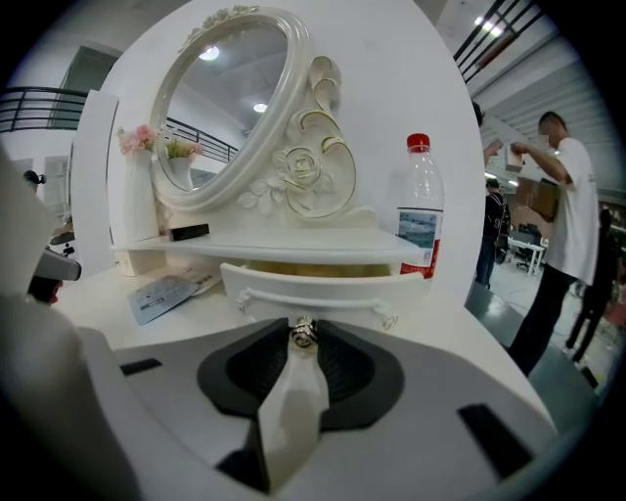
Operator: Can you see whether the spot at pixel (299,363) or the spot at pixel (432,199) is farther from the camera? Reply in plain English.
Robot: Of the spot at pixel (299,363) and the spot at pixel (432,199), the one with the larger depth is the spot at pixel (432,199).
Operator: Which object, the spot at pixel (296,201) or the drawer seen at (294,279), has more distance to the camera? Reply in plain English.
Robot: Between the spot at pixel (296,201) and the drawer seen at (294,279), the more distant from the lens is the spot at pixel (296,201).
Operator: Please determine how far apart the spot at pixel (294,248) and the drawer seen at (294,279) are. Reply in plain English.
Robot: The direct distance between the spot at pixel (294,248) and the drawer seen at (294,279) works out to 31mm.
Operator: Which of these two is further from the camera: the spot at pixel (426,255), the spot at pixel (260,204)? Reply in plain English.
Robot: Of the spot at pixel (426,255) and the spot at pixel (260,204), the one farther from the camera is the spot at pixel (260,204).
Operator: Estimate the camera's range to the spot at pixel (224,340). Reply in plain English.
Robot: From where the picture was taken, the spot at pixel (224,340) is about 65mm away.
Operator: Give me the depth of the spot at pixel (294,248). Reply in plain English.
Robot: The spot at pixel (294,248) is at a depth of 130mm.
